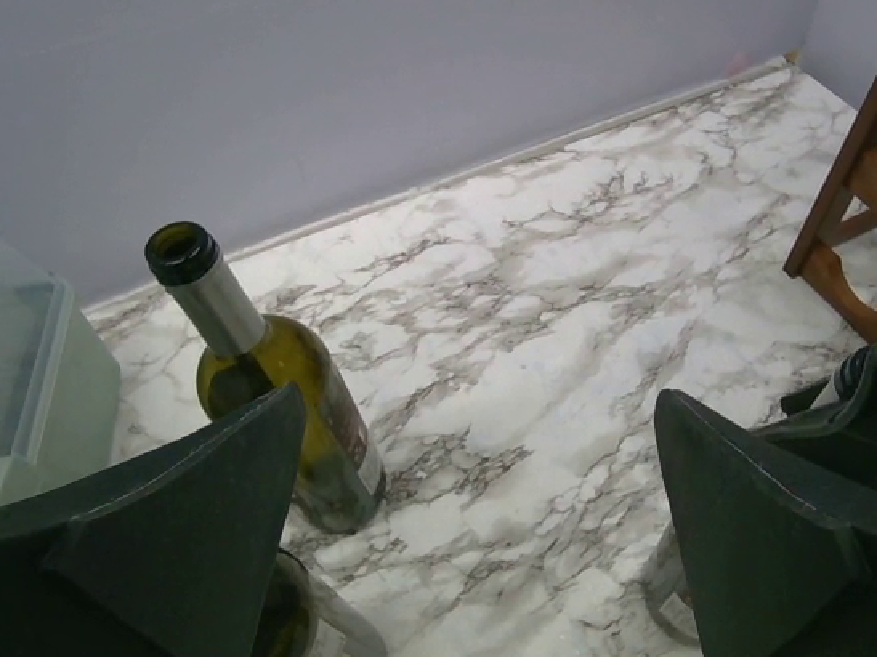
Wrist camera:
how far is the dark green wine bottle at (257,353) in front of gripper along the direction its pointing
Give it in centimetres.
The dark green wine bottle at (257,353) is 11.5 cm ahead.
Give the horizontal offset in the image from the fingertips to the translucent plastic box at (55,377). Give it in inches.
Probably 12.4 in left.
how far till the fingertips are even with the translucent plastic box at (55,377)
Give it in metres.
Roughly 0.176 m.
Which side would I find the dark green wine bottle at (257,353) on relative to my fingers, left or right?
The answer is left.
